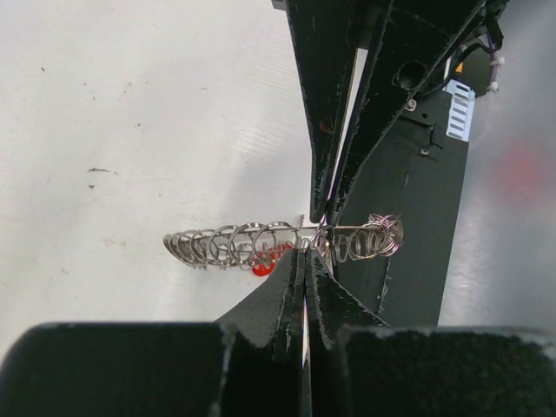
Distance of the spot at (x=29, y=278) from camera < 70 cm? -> Yep
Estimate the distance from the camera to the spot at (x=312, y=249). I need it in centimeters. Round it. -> 14 cm
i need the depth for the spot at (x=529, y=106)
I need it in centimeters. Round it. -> 44 cm
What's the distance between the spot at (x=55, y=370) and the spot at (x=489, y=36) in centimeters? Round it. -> 40 cm
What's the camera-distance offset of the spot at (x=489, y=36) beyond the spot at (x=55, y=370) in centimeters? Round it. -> 29 cm
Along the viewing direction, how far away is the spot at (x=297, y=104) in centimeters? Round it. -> 37 cm
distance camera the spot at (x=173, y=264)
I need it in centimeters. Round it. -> 33 cm
